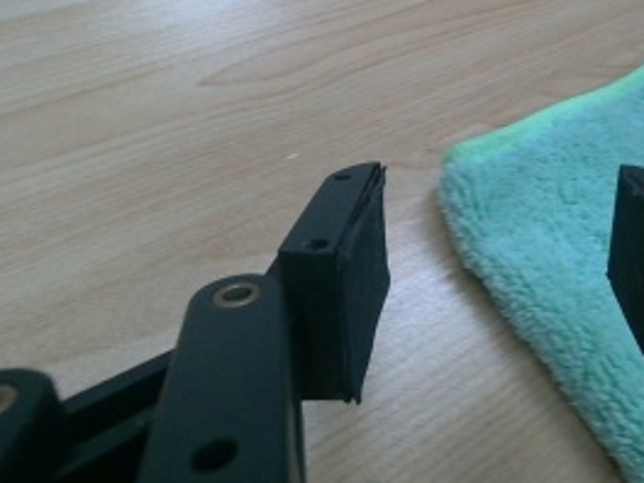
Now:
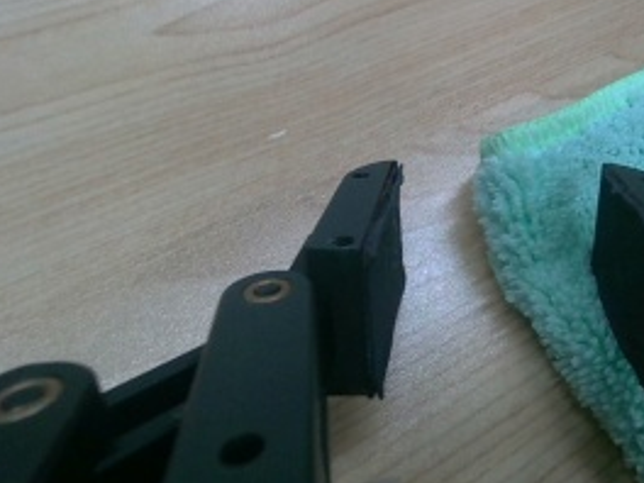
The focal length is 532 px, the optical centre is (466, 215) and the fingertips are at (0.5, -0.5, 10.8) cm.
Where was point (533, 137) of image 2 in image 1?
[478, 149]
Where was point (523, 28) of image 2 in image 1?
[476, 75]
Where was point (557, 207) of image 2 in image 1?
[498, 198]
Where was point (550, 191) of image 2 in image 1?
[492, 186]
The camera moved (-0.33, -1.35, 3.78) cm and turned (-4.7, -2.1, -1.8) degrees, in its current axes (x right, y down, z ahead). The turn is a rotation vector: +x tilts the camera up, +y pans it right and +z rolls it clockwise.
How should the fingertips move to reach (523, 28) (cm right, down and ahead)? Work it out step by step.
In image 1: (476, 75)
Lens distortion: small
Corrected for the turn = (476, 75) rotated by (4.7, 2.1, 1.8) degrees = (501, 28)
Disparity in x = 501 - 523 = -22 px
Pixels from centre = 501 - 466 = 35 px
Depth = (focal length * move right - pixels from centre * move ahead) / disparity = (532 * (-0.33) - 35 * 3.78) / (-22) = (-175.56 - 132.3) / (-22) = -307.86 / (-22) = 14.0 cm
Right of the camera = (x - centre x) * depth / focal length = (523 - 466) * 14.0 / 532 = 1.5 cm
Down from the camera = (y - centre y) * depth / focal length = (28 - 215) * 14.0 / 532 = -4.9 cm
From the fingertips = (right, down, depth) - fingertips = (1.5, -4.9, 14.0) - (0.5, -0.5, 10.8) = (1.0, -4.4, 3.2) cm
If I closed now, would that point be between the fingertips? no
